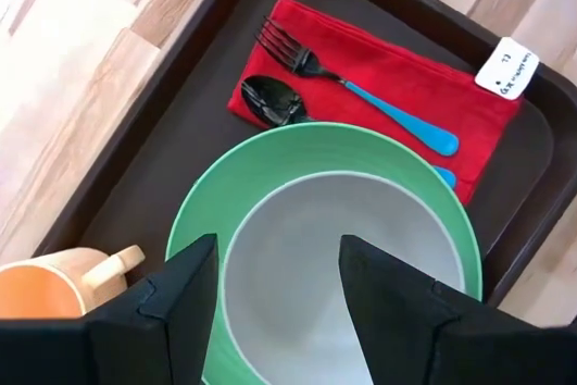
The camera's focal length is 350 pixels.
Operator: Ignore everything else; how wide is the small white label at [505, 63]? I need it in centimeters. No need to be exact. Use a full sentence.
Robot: The small white label at [505, 63] is approximately 4 cm in width.
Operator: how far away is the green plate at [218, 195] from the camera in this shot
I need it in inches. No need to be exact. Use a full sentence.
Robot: The distance from the camera to the green plate at [218, 195] is 12 in.
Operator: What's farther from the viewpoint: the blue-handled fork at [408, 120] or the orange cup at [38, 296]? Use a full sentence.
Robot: Checking the blue-handled fork at [408, 120] against the orange cup at [38, 296], the farther from the camera turns out to be the blue-handled fork.
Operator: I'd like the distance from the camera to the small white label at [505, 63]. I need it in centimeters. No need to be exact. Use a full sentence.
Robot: The small white label at [505, 63] appears at a camera distance of 29 cm.
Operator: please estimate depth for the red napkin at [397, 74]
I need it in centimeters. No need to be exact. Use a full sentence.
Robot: In camera coordinates, the red napkin at [397, 74] has a depth of 31 cm.
